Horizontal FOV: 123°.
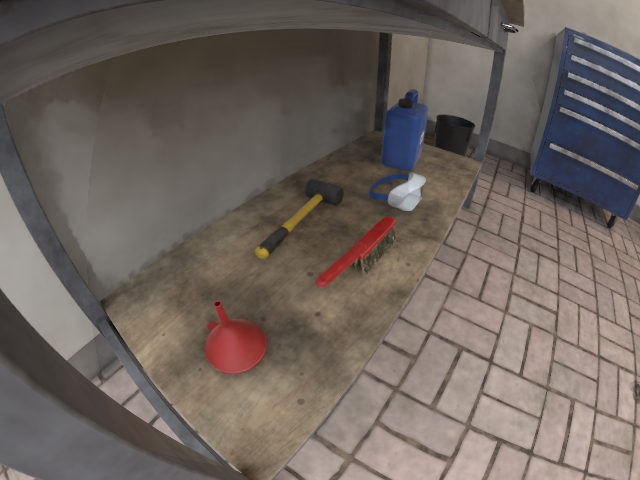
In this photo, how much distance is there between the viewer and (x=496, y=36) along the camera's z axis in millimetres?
491

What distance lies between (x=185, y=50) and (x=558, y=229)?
5.529ft

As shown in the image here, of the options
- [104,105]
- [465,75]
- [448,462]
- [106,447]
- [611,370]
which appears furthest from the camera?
[465,75]

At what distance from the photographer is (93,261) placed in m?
0.560

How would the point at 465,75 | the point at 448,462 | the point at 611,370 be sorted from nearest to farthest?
the point at 448,462 → the point at 611,370 → the point at 465,75

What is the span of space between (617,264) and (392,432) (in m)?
1.411

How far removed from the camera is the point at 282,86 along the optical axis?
85.1cm

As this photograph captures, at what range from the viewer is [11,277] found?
0.380 m

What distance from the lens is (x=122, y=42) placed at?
151mm

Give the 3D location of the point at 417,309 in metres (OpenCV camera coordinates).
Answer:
(0.296, 0.211, 0.853)

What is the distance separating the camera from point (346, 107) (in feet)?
3.906

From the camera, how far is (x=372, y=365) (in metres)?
0.716

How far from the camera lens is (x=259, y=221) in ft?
2.572

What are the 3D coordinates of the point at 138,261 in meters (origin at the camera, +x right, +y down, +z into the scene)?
(-0.473, 0.056, 0.675)

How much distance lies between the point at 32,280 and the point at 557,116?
6.805ft

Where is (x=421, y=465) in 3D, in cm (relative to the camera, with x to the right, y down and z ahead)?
(22.6, 50.3, 50.3)

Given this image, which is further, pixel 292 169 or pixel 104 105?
pixel 292 169

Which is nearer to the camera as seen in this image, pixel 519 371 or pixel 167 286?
pixel 167 286

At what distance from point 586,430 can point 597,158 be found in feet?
4.294

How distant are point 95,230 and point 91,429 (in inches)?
25.28

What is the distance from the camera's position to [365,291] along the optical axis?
59.6 cm

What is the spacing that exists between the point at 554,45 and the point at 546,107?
0.469m

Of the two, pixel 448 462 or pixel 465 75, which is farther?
pixel 465 75
